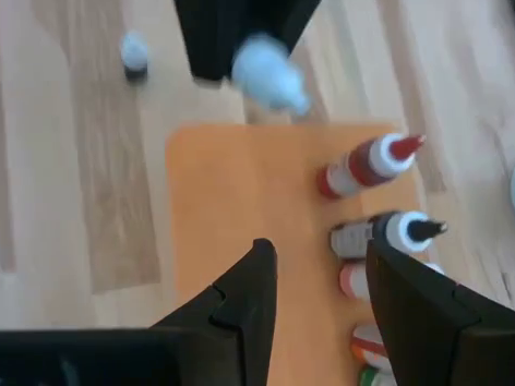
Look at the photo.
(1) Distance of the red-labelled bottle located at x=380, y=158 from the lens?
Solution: 24.1 cm
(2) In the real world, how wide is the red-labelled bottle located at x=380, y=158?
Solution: 3.2 cm
